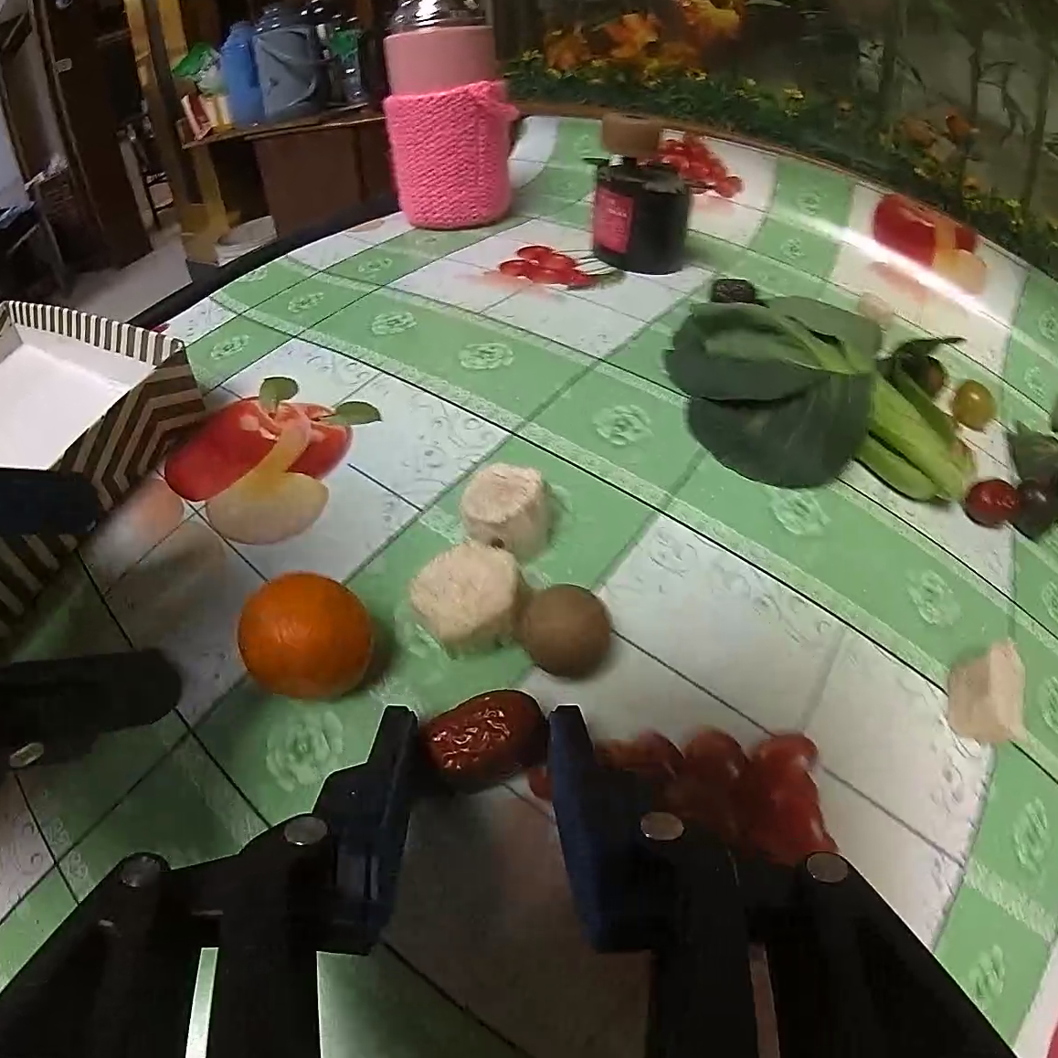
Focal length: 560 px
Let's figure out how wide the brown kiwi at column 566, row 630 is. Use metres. 0.023
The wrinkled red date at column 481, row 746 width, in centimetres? 2.7
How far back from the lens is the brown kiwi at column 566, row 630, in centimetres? 12.4
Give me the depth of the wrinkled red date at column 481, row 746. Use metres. 0.114
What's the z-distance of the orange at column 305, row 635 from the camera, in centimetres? 11.8
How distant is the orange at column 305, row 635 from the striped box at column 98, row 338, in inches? 8.6
